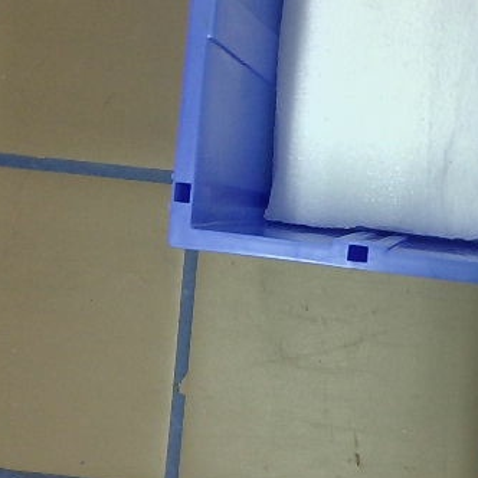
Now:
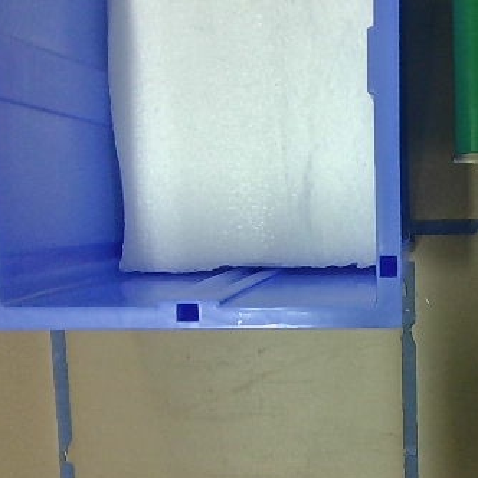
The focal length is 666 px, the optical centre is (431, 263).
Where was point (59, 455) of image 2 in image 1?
[173, 385]
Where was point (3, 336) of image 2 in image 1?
[138, 267]
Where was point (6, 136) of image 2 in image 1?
[212, 76]
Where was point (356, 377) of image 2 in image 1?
[459, 348]
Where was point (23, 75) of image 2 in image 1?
[229, 25]
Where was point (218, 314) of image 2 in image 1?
[383, 259]
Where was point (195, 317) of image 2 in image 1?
[364, 258]
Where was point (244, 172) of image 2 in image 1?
[390, 141]
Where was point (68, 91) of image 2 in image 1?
[253, 46]
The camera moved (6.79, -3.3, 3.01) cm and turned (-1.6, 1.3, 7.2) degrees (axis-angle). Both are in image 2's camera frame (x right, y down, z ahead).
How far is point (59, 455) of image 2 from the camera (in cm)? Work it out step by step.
Match in image 1: (173, 385)
Lens distortion: small
With the camera's turn undone = (173, 385) rotated by (1.6, -1.3, -7.2) degrees = (173, 399)
Disparity in x = 173 − 59 = 114 px
Pixels from centre = 173 − 431 = -258 px
Depth = (focal length × move right − pixels from centre × move ahead) / disparity = (666 × 6.79 − (-258) × 3.01) / 114 = (4522.14 − (-776.58)) / 114 = 5298.72 / 114 = 46.5 cm
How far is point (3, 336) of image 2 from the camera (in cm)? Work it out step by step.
Match in image 1: (138, 267)
Lens distortion: small
With the camera's turn undone = (138, 267) rotated by (1.6, -1.3, -7.2) degrees = (122, 286)
Disparity in x = 122 − 3 = 119 px
Pixels from centre = 122 − 431 = -309 px
Depth = (focal length × move right − pixels from centre × move ahead) / disparity = (666 × 6.79 − (-309) × 3.01) / 119 = (4522.14 − (-930.09)) / 119 = 5452.23 / 119 = 45.8 cm
